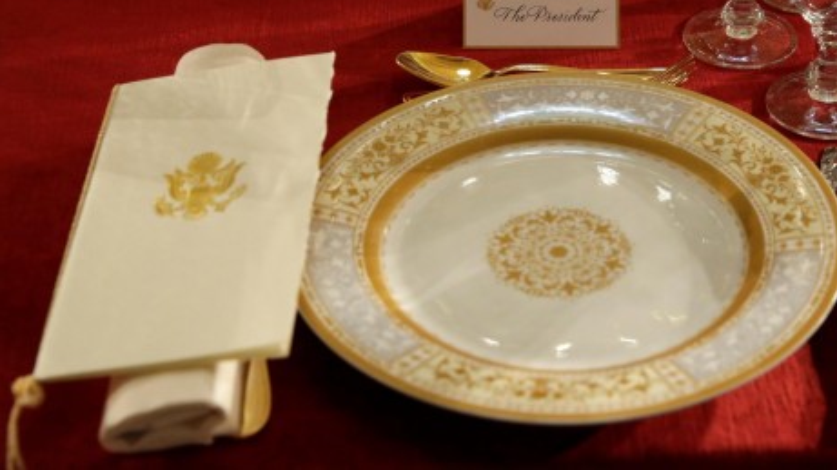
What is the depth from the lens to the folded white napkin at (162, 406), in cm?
60.4
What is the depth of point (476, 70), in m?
0.914
